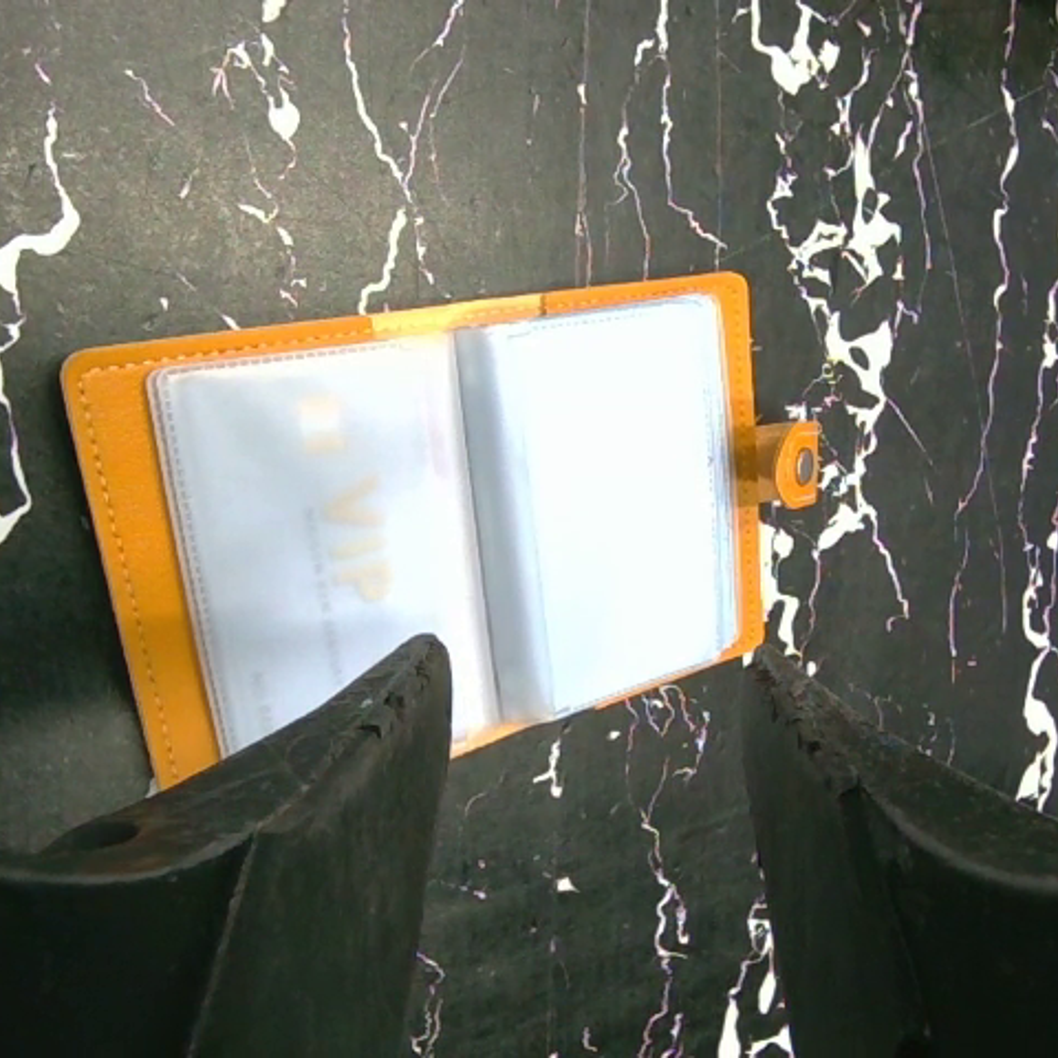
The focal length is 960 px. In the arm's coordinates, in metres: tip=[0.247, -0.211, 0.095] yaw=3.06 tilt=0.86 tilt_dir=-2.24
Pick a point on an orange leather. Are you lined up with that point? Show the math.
Orange leather: pixel (106, 373)
Going straight down, the gripper lands at: (419, 567)
Error right in the picture ~ -0.058 m
Error up in the picture ~ 0.041 m
Picture right, in the arm's axes = (cos(yaw), sin(yaw)) = (cos(3.06), sin(3.06)) = (-0.997, 0.082)
Picture up, in the arm's axes = (-sin(yaw), cos(yaw)) = (-0.082, -0.997)
Move = error right * picture right + error up * picture up = -0.058 * (-0.997, 0.082) + 0.041 * (-0.082, -0.997) = (0.054, -0.046) m
New position = tip + move = (0.247, -0.211) + (0.054, -0.046) = (0.301, -0.257) m
Length of the move = sqrt(0.054**2 + (-0.046)**2) = 0.071 m
Lined up (within 0.02 m)? 0.071 >= 0.02, so no
